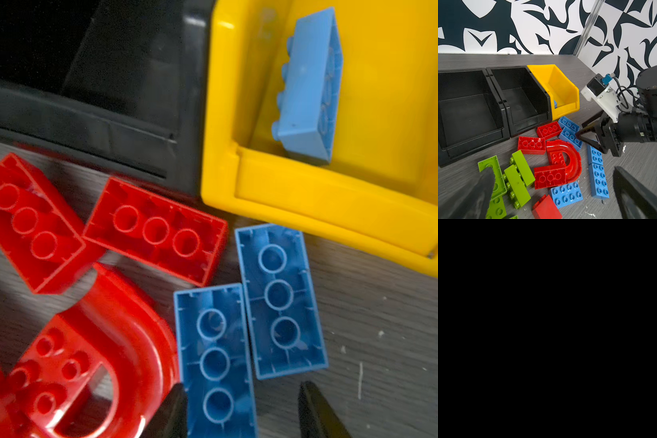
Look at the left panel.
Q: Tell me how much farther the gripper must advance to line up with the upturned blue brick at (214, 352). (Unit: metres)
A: 0.026
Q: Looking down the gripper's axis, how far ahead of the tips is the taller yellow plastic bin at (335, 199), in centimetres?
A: 4.5
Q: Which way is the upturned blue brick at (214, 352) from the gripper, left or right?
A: left
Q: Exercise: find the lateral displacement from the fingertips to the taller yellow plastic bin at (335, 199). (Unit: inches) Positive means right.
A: 1.5
